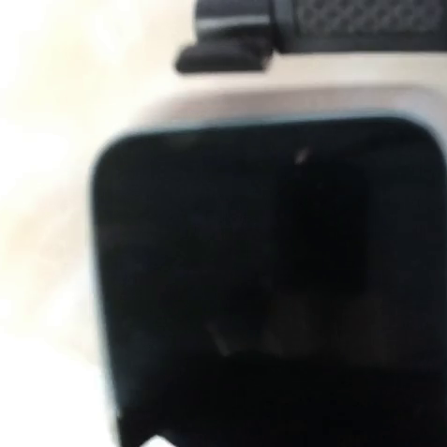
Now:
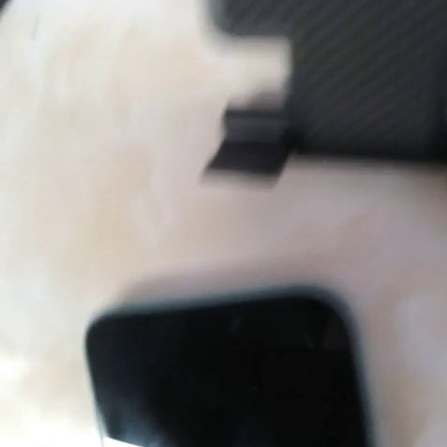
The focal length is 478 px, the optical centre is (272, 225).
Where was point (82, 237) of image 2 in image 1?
[30, 76]
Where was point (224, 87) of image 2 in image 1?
out of view
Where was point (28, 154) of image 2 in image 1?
out of view
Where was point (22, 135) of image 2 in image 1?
out of view
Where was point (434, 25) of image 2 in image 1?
out of view
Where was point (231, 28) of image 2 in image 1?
out of view
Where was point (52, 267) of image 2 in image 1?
out of view
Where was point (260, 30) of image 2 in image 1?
out of view
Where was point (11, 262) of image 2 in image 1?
out of view
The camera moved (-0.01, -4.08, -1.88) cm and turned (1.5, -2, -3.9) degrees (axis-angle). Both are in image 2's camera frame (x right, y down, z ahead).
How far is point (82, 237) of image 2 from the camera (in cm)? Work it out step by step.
Match in image 1: (30, 76)
Lens distortion: too large to triangulate
Depth ≈ 12.9 cm
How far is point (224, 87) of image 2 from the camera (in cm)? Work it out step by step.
Match in image 1: out of view, so can't triangulate
Depth ≈ 12.3 cm
